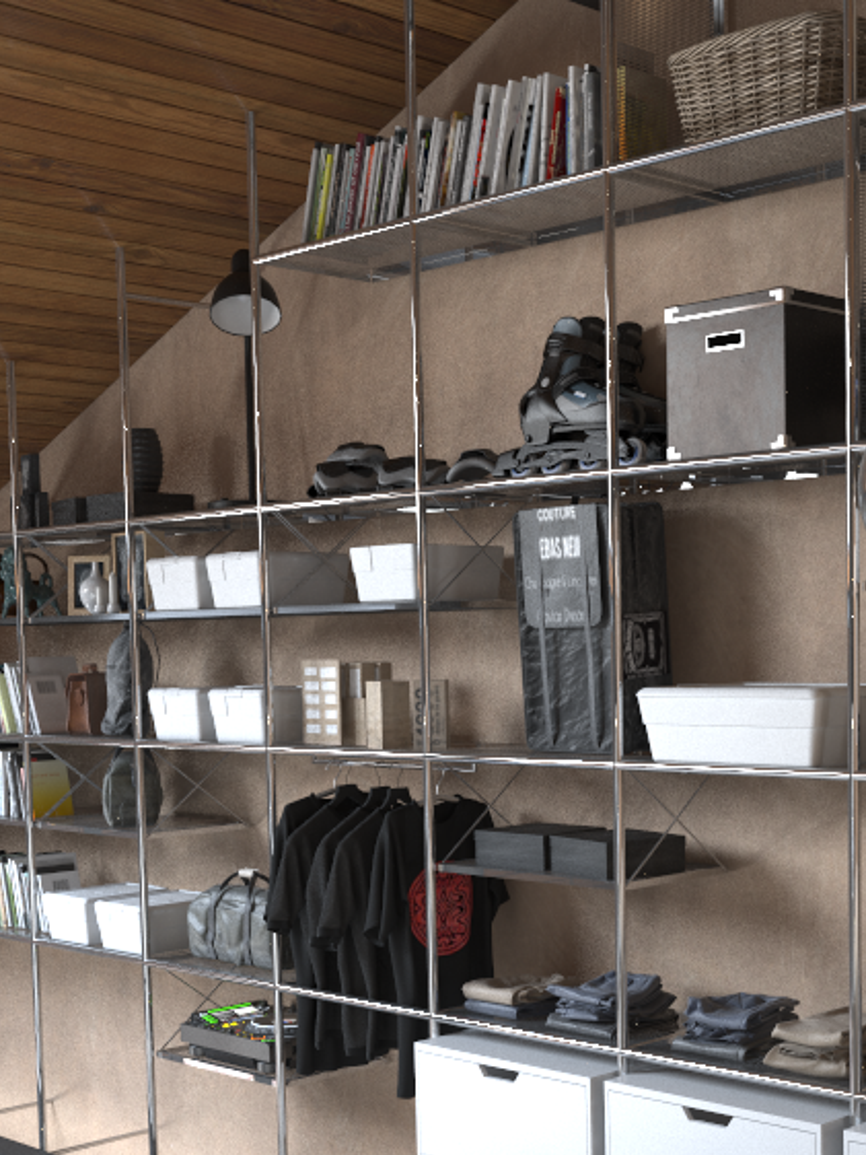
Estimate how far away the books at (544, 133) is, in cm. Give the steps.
Edges: (547, 72), (547, 182)
Physical size ~ 23.2 cm
Size in the image = 182 - 72 = 110 px
Focal length ~ 1820 px
Distance from the camera = focal length * physical size / size in the image = 1820 * 23.2 / 110 = 383.9 cm
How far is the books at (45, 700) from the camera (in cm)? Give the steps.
Edges: (47, 673), (49, 734)
Physical size ~ 17.6 cm
Size in the image = sqrt((49 - 47)**2 + (734 - 673)**2) = 61 px
Distance from the camera = focal length * physical size / size in the image = 1820 * 17.6 / 61 = 525.1 cm
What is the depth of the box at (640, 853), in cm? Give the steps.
Edges: (549, 853), (685, 853)
Physical size ~ 28.9 cm
Size in the image = 685 - 549 = 136 px
Distance from the camera = focal length * physical size / size in the image = 1820 * 28.9 / 136 = 386.8 cm
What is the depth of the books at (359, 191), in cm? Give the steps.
Edges: (368, 136), (349, 233)
Physical size ~ 22.9 cm
Size in the image = sqrt((368 - 349)**2 + (233 - 136)**2) = 99 px
Distance from the camera = focal length * physical size / size in the image = 1820 * 22.9 / 99 = 421.0 cm
